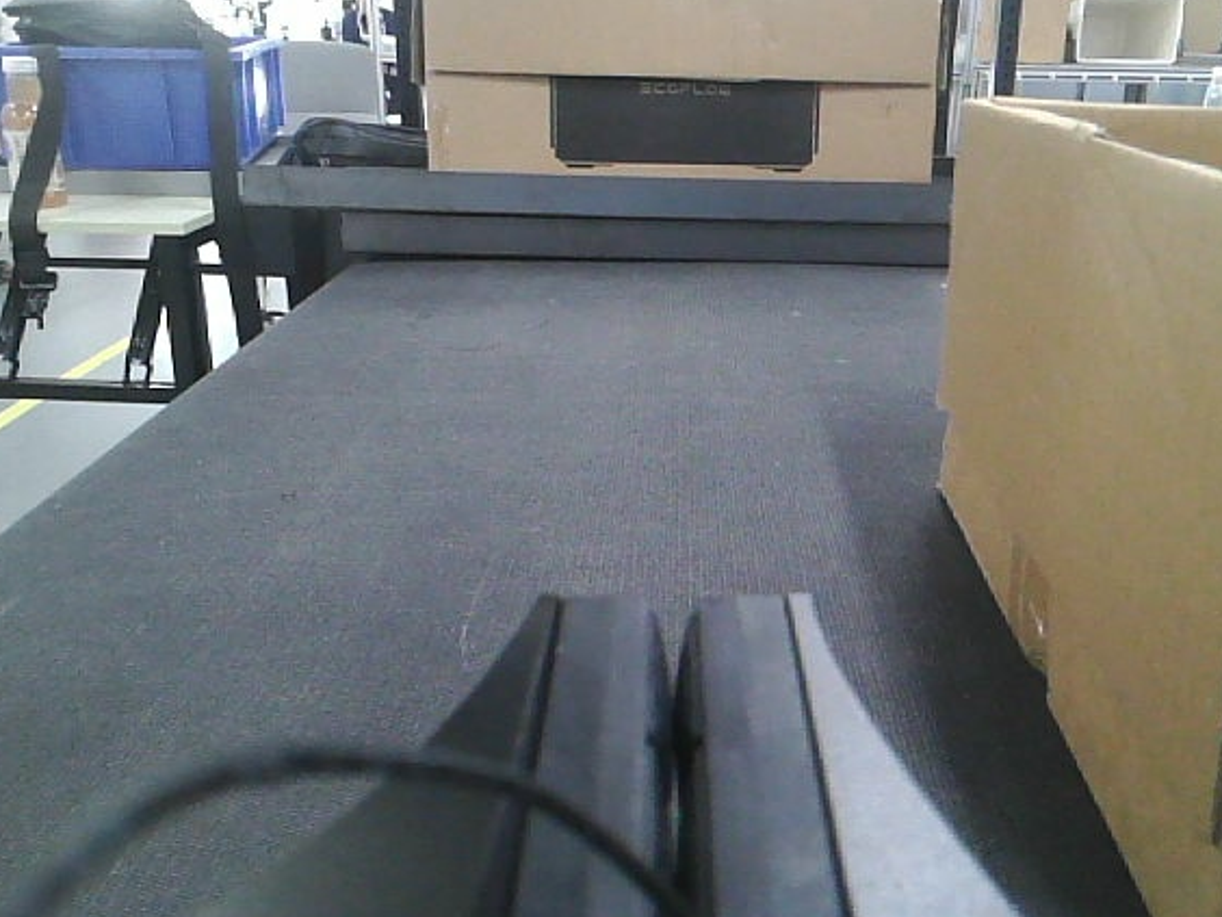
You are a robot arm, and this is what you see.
- Before I pick it up, is the black label wider than 40 mm? Write 1 for yes and 0 for no.
- 1
- How long would the black label be if I held it up to a ruler in millimetres?
- It comes to about 237 mm.
- The black label or the carton, farther from camera?
- The black label, I'd say.
